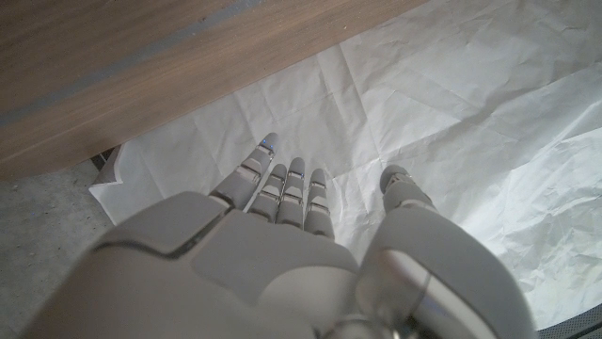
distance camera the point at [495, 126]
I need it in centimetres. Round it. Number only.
44

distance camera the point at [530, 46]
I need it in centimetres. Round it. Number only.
42

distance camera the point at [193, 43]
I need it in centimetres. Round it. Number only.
22

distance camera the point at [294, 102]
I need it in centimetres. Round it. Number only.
46

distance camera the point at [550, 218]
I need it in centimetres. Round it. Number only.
52

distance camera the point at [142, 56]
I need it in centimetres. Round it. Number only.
20

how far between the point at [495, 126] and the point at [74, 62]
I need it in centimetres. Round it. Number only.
64

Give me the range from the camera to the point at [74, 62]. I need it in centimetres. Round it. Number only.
17

